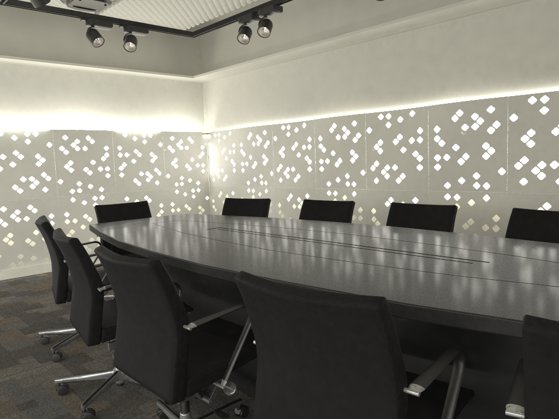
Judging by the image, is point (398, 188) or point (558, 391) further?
point (398, 188)

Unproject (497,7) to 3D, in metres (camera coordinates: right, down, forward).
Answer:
(1.48, -1.38, 3.30)

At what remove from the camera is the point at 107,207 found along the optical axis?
3574mm

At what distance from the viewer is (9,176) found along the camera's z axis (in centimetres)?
444

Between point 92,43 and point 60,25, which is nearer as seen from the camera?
point 92,43

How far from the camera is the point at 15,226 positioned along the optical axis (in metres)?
4.49

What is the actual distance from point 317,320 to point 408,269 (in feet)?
2.19

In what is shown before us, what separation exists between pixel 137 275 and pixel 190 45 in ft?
16.2

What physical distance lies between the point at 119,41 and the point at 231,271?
173 inches

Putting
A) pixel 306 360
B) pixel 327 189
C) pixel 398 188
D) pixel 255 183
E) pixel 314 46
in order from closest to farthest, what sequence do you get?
pixel 306 360 → pixel 398 188 → pixel 314 46 → pixel 327 189 → pixel 255 183

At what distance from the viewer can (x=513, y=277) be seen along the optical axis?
4.72ft

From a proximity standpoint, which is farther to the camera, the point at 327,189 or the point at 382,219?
the point at 327,189

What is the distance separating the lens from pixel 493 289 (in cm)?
132

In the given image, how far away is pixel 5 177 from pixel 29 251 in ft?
2.37

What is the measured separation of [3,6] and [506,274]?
487cm

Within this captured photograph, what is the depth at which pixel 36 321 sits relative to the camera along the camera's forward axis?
10.8 feet

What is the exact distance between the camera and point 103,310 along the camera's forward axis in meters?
2.20

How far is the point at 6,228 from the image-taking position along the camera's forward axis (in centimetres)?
444

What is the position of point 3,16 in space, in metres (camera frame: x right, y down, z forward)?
(-2.55, -1.79, 4.48)

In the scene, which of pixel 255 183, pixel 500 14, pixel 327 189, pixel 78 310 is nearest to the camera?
pixel 78 310

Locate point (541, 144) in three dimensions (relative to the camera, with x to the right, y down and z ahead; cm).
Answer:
(170, -42, 314)

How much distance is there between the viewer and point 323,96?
455 cm

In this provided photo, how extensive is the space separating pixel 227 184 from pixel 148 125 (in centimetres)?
112
